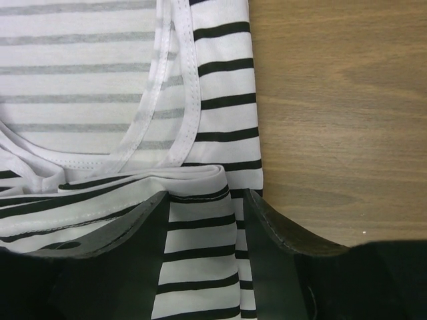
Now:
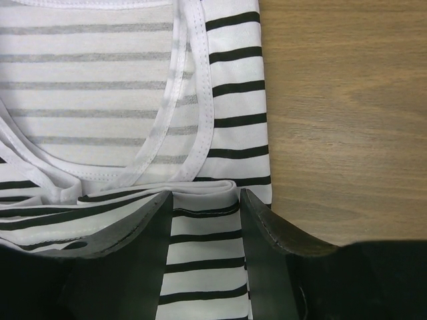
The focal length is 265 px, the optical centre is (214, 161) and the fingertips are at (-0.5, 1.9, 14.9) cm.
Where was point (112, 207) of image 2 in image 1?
[95, 194]
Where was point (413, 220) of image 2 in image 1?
[411, 203]
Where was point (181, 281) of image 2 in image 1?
[170, 271]
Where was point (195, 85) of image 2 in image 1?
[179, 64]
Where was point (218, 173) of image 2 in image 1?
[206, 157]
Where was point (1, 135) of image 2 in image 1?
out of view
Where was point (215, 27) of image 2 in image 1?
[199, 1]
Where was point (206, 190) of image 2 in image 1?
[194, 175]
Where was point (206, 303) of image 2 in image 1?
[196, 293]
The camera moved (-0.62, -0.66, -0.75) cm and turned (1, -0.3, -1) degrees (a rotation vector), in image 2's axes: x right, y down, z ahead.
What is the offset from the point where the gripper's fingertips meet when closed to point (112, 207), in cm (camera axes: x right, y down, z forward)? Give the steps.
Same point in image 1: (95, 194)
Lens distortion: small
Without the rotation = (95, 194) rotated by (-1, 0.3, 1) degrees = (96, 197)
Parallax in x = 96 - 112 = -16 px
Pixels from centre = 96 - 214 = -118 px
Depth = (focal length × move right - pixels from centre × move ahead) / parallax = (265 × (-0.62) - (-118) × (-0.75)) / (-16) = (-164.3 - 88.5) / (-16) = -252.8 / (-16) = 15.8 cm
Right of the camera = (x - centre x) × depth / focal length = (112 - 214) × 15.8 / 265 = -6.1 cm
Down from the camera = (y - centre y) × depth / focal length = (207 - 161) × 15.8 / 265 = 2.7 cm
Offset = (right, down, depth) - fingertips = (-6.1, 2.7, 15.8) - (-0.5, 1.9, 14.9) = (-5.6, 0.8, 0.9) cm
Is that point where the fingertips would close? no
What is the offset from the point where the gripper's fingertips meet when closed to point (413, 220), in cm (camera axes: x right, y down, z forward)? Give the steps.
Same point in image 1: (411, 203)
Lens distortion: small
Without the rotation = (411, 203) rotated by (-1, 0.3, 1) degrees = (413, 211)
Parallax in y = 211 - 220 = -9 px, too small to triangulate
Depth by eye ≈ 15.8 cm
Right of the camera ≈ 12.1 cm
Down from the camera ≈ 3.5 cm
Offset = (right, down, depth) - fingertips = (12.1, 3.5, 15.8) - (-0.5, 1.9, 14.9) = (12.6, 1.6, 0.9) cm
Is that point where the fingertips would close? no
